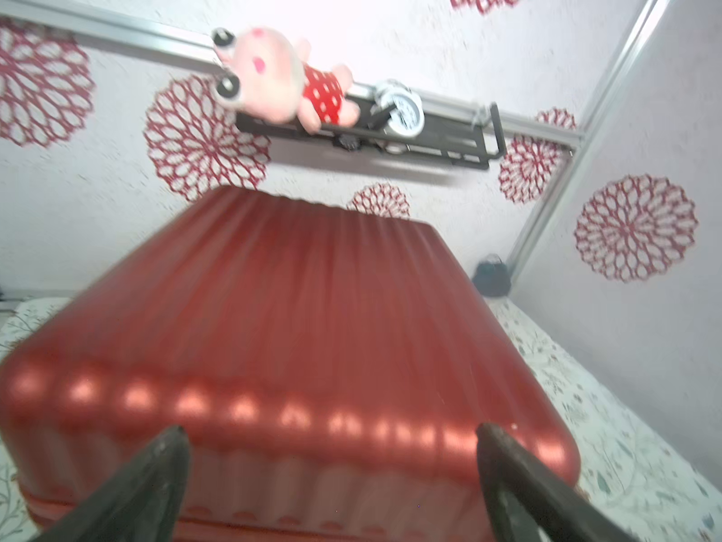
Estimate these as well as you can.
1. Should the hand be moved left or right to match up with the suitcase at pixel (296, 328)?
left
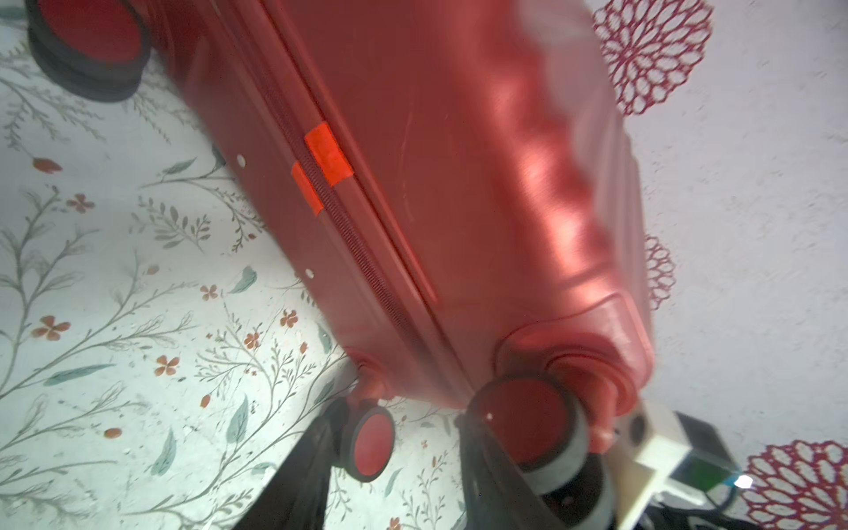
2. Should the hand be moved left or right to match up with the zipper track at pixel (275, 102)?
left
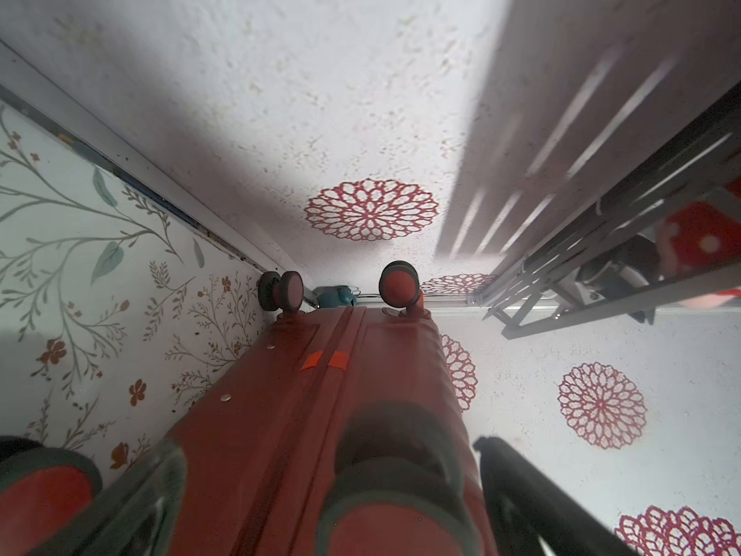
3. Should the hand be moved left or right to match up with the wheel at pixel (270, 276)?
left
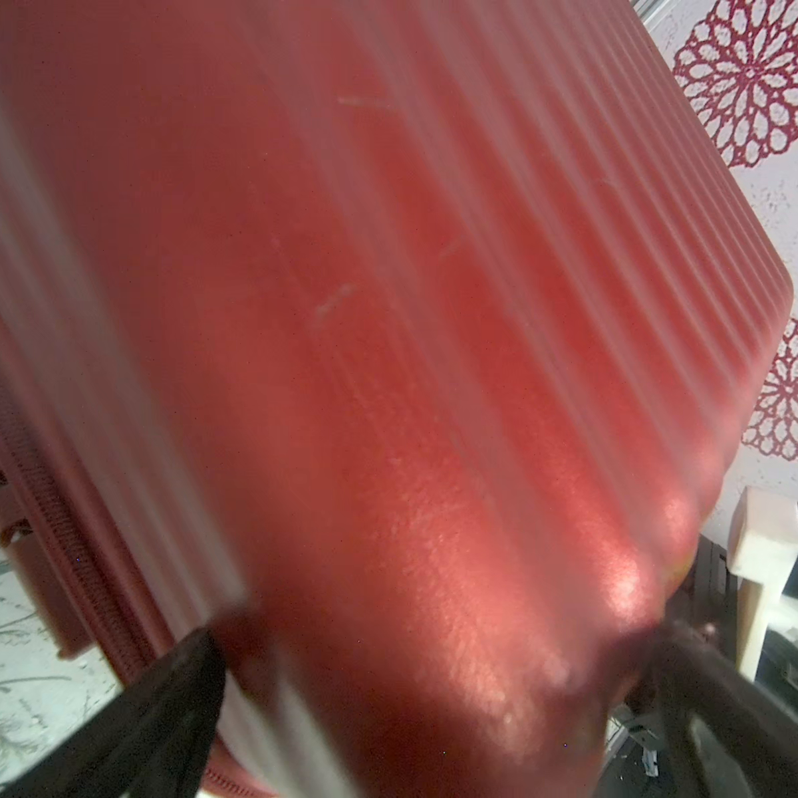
4. Should the hand be moved left or right to match up with the suitcase at pixel (350, 278)?
left
